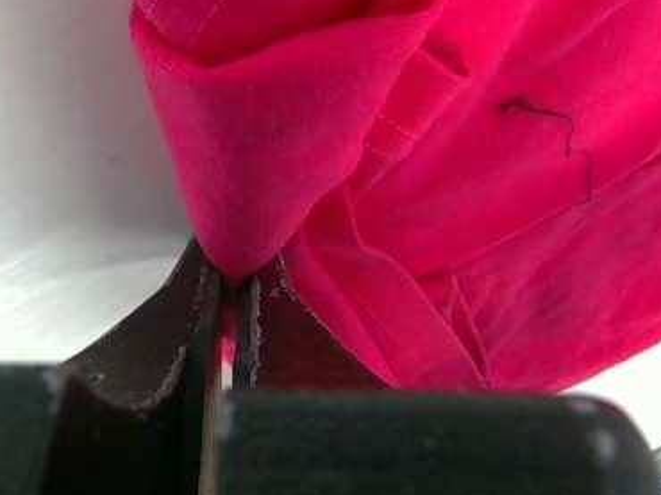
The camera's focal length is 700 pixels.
Prompt: Is the crimson cloth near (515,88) within a radius of 4 cm around the gripper fingertips? Yes or no?
Response: no

